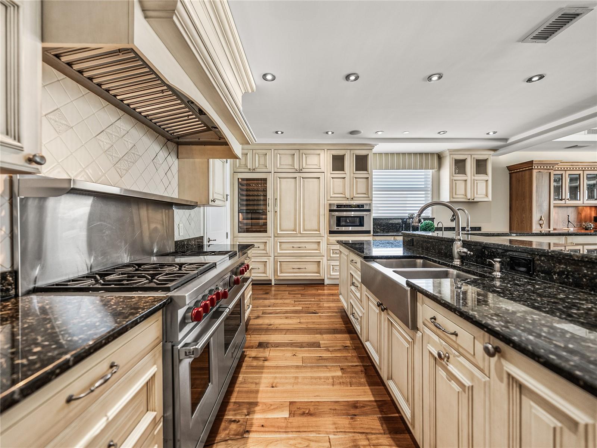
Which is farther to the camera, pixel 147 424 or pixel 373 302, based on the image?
pixel 373 302

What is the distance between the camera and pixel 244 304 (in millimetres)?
2318

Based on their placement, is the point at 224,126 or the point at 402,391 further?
the point at 224,126

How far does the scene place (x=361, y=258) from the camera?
220 centimetres

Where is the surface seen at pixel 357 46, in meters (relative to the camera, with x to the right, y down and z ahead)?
(0.46, -1.38, 2.15)

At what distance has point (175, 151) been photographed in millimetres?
2354

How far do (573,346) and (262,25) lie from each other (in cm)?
225

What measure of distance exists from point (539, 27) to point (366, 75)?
4.08 ft

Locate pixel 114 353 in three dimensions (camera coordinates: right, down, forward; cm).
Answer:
(-48, 34, 71)

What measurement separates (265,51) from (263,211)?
2770mm

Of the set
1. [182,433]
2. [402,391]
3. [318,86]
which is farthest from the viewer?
[318,86]

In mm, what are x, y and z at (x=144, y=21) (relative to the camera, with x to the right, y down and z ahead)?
(-506, -665, 903)

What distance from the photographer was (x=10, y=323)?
2.43ft

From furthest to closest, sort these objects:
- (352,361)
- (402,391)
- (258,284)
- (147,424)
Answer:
(258,284), (352,361), (402,391), (147,424)

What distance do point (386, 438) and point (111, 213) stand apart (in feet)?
6.30

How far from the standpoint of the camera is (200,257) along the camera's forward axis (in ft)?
6.24

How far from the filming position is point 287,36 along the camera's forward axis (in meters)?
2.01

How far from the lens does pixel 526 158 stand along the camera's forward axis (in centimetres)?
573

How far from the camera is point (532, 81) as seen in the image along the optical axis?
8.91 ft

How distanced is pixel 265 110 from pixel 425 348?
124 inches

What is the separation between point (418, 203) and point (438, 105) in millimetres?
2517

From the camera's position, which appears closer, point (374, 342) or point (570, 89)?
point (374, 342)

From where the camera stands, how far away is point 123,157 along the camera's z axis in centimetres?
168
